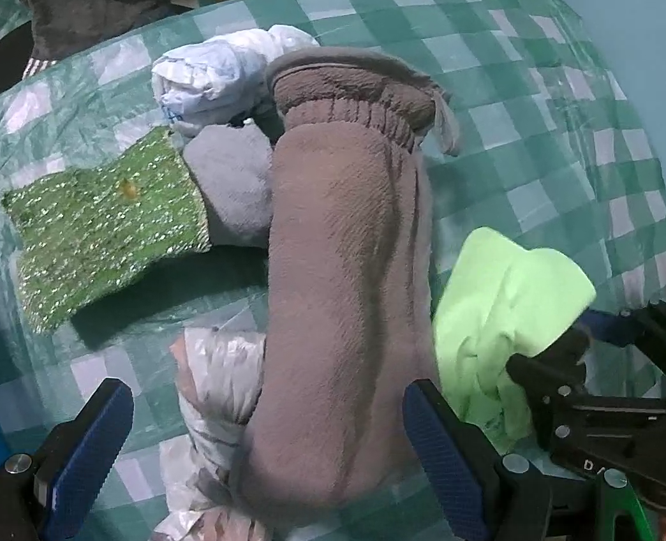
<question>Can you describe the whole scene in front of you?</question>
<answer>I see a table covered with a green and white checked plastic cloth, with a long brown-grey rolled or gathered piece of fabric in the middle. Around it are a sparkly green rectangular item, a small grey bundle, a crumpled pale blue and white bundle, some crumpled whitish plastic and a lime green cloth. Two dark gripper fingers come in from the bottom, and another black mechanical part is at the right beside the lime cloth.</answer>
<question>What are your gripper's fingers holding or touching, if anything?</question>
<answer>My fingers are open on either side of the lower part of the long brown-grey fabric item, and I can't see them clearly gripping anything.</answer>
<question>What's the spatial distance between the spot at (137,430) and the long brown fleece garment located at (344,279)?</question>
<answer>Roughly 142 mm</answer>
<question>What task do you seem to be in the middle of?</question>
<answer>I seem to be handling or sorting cloths and other soft items on a table, though the exact goal isn't clear.</answer>
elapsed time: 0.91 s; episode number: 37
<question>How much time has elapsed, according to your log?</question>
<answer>The elapsed time is 0.91 s.</answer>
